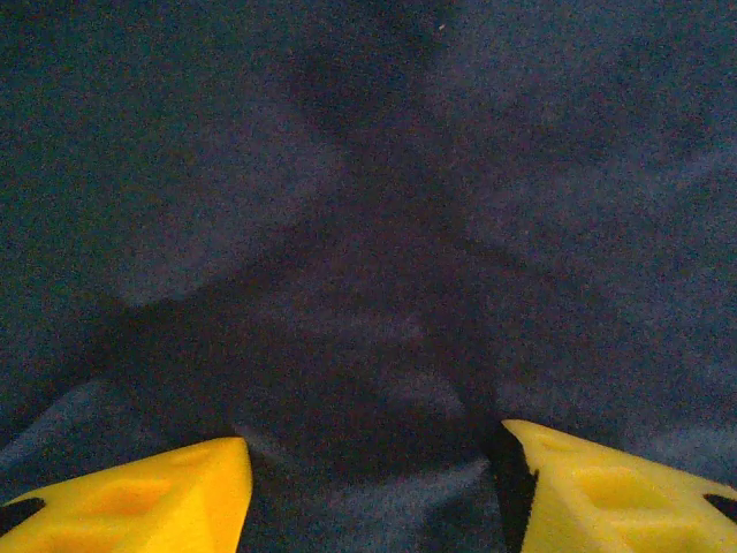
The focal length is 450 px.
- Can you estimate how far the spot at pixel column 696, row 425 is from the spot at pixel column 597, row 182? Give it in cm.
- 5.7 centimeters
- So how far away from us is the spot at pixel column 111, row 353 in this picture? Give it in cm.
- 9.3 centimeters
- Which is further off, the spot at pixel column 597, row 228 or the spot at pixel column 103, row 508?
- The spot at pixel column 597, row 228
